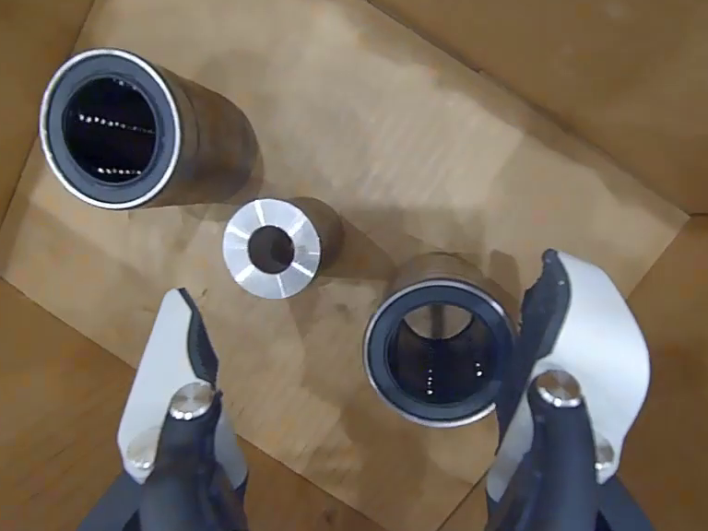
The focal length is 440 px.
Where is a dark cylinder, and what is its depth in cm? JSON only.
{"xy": [126, 131], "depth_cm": 17.4}
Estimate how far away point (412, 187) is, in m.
0.20
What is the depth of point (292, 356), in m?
0.22
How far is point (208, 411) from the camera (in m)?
0.09
